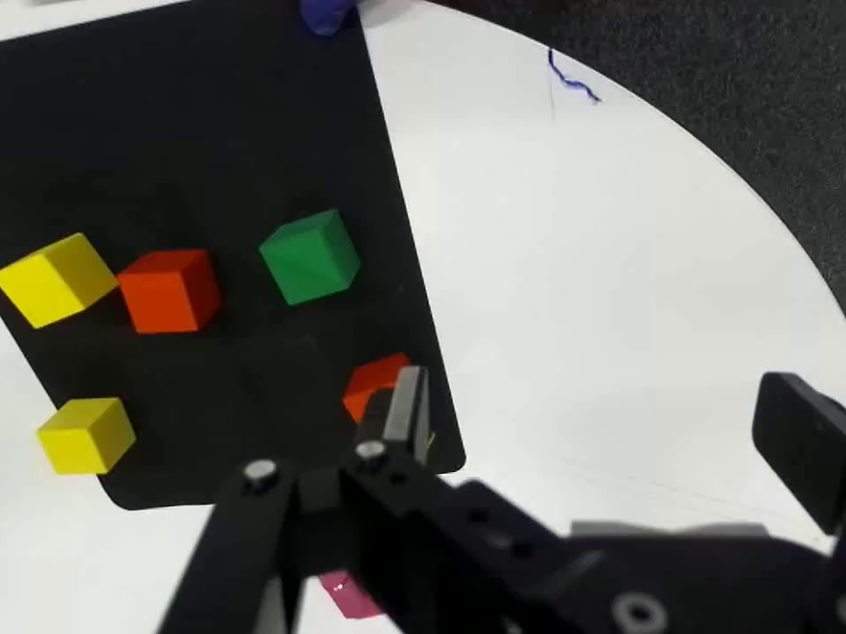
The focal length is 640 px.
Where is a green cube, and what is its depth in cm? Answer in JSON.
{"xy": [310, 258], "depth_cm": 44.6}
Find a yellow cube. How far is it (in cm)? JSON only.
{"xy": [55, 279], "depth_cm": 46.5}
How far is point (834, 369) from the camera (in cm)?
54.5
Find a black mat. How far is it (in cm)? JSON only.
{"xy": [208, 176], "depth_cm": 47.7}
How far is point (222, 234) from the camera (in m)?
0.498
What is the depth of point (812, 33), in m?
1.180
